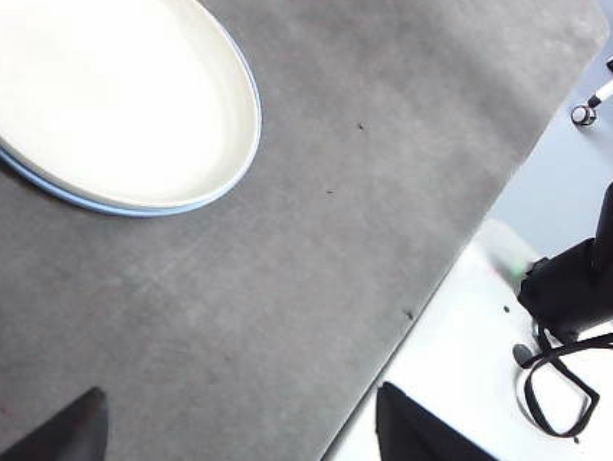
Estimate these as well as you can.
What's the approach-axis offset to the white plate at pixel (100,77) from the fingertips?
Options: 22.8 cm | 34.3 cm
34.3 cm

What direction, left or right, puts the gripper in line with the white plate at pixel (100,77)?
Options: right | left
left

